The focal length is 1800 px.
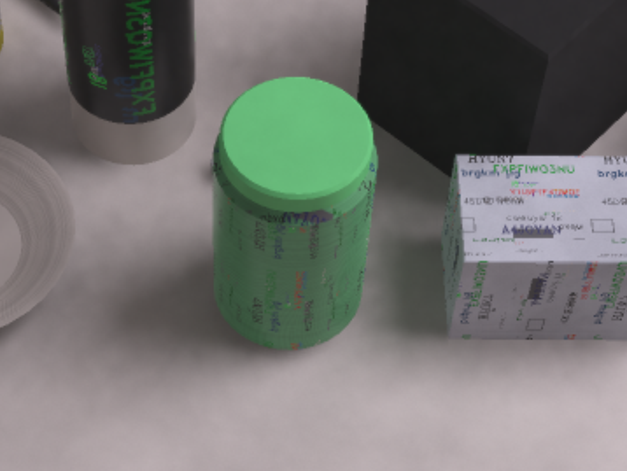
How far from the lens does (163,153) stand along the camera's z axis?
108.1 centimetres

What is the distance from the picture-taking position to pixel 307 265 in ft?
3.075

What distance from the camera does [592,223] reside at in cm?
97.4

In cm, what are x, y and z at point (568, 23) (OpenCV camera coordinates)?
(13.4, -11.1, 95.9)

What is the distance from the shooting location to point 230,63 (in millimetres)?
1129

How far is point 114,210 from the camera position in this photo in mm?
1062

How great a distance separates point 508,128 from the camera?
1010 millimetres

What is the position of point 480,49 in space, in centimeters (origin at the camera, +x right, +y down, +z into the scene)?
(9.0, -10.0, 98.2)

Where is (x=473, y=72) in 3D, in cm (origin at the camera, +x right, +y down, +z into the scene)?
(8.8, -8.9, 100.0)

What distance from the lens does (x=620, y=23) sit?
100.3 centimetres

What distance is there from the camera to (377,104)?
1.089m

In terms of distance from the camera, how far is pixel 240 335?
3.339ft
